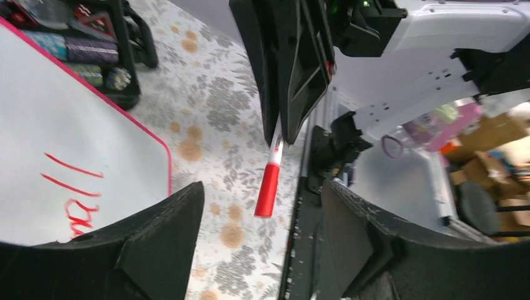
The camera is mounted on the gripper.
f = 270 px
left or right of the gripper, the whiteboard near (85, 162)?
Left
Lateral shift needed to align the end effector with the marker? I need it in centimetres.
Right: 0.5 cm
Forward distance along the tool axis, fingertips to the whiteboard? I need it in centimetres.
About 8.4 cm
